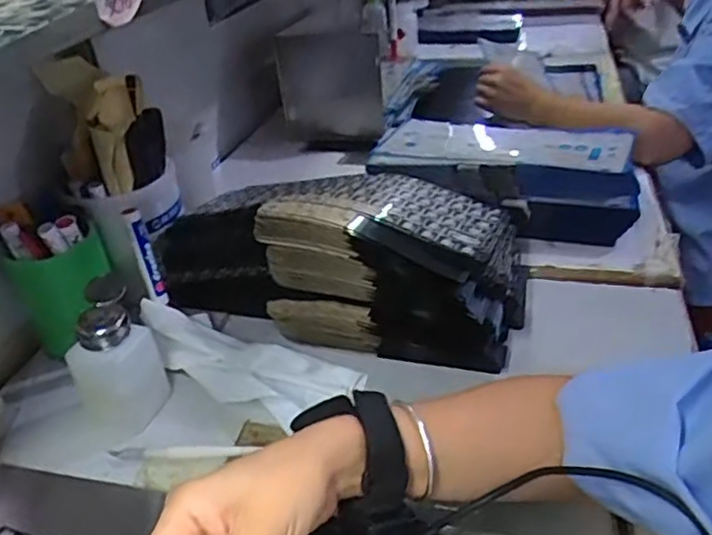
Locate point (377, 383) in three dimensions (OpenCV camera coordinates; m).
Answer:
(0.021, 0.112, 0.602)

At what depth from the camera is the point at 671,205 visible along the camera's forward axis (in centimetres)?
104.8

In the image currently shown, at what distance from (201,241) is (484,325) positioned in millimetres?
286

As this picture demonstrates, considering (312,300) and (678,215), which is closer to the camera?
(312,300)

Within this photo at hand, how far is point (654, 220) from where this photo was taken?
713 millimetres

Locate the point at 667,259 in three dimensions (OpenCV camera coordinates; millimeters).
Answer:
(334, -9, 669)

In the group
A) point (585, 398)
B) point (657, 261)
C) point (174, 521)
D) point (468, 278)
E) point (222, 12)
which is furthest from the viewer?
point (222, 12)

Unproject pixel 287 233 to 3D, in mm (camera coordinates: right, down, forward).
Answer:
(-60, -30, 546)

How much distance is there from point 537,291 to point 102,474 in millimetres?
444

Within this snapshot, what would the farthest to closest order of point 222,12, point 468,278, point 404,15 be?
point 404,15 → point 222,12 → point 468,278

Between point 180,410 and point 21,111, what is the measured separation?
316mm

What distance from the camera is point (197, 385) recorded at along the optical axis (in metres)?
0.56

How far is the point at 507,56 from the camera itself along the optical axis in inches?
52.96

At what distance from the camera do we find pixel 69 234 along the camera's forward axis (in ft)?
1.86

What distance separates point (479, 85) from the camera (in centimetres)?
105.7

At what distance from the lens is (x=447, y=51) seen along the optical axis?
1.46 m

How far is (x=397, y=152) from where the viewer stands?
0.81m

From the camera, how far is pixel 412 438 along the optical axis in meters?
0.37

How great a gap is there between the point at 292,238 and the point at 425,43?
1.17 meters

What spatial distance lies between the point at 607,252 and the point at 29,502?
1.959ft

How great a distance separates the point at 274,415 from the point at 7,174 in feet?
1.11
